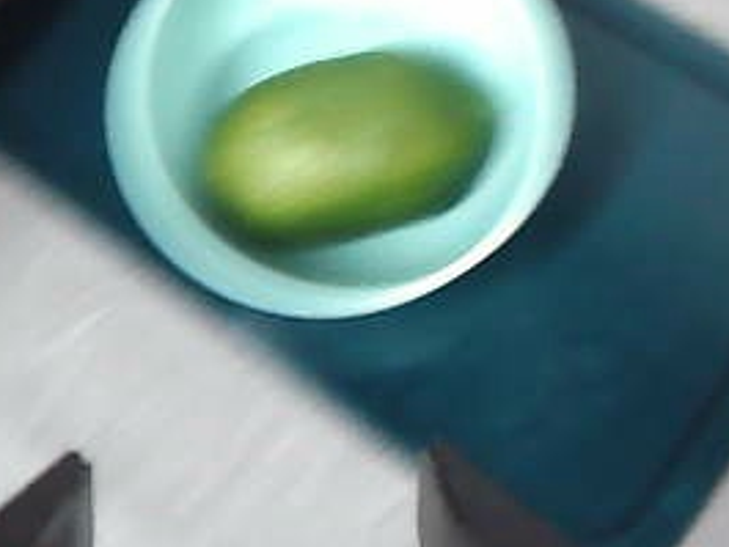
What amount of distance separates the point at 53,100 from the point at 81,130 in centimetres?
1.5

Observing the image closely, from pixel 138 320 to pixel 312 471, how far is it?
71 millimetres

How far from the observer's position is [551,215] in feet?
1.257

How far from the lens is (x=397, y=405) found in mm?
373

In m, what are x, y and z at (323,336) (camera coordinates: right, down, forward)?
(-0.013, 0.019, 0.378)

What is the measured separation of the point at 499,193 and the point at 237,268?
7.5cm

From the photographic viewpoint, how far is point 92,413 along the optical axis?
38.1 cm

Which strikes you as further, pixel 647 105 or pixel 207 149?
pixel 647 105

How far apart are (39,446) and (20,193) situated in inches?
3.23

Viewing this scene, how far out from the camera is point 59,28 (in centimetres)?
40.3

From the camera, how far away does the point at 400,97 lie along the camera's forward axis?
33.8 centimetres

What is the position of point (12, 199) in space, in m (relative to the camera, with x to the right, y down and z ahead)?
(-0.115, -0.024, 0.395)

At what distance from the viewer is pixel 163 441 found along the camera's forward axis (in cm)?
37.8

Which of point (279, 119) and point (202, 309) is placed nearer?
point (279, 119)

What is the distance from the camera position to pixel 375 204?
0.340 m

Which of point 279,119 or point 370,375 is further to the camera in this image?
point 370,375

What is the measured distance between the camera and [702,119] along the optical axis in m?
0.387

